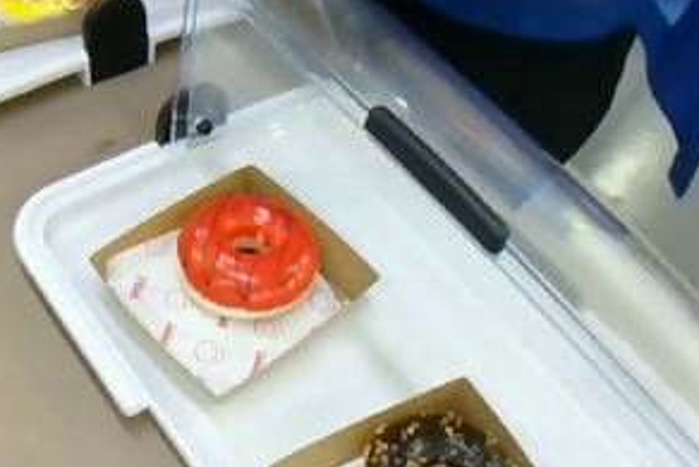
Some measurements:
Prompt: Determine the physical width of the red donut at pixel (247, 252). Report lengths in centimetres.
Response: Something like 8.7 centimetres.

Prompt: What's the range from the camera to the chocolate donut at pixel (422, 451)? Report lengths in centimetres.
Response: Roughly 49.5 centimetres from the viewpoint.

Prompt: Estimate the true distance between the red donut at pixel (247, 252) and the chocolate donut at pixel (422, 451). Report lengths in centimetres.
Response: Around 17.1 centimetres, point to point.

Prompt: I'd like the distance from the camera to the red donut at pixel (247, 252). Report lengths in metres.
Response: The red donut at pixel (247, 252) sits about 0.555 metres away.

